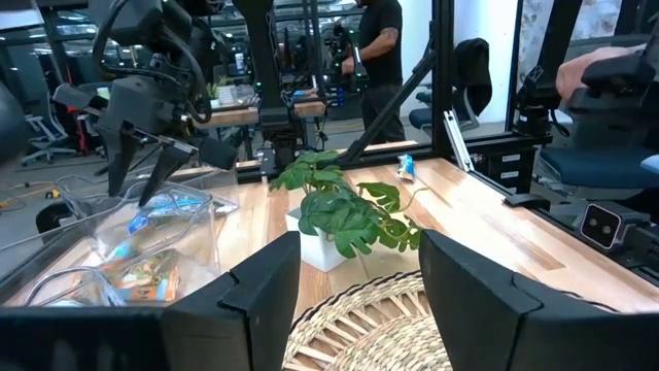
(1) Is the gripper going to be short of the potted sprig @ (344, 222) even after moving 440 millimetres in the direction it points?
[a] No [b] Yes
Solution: a
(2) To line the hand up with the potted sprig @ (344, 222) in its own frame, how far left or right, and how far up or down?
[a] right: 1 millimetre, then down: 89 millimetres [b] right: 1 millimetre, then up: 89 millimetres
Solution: a
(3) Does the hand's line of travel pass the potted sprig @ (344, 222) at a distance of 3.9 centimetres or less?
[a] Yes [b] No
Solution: b
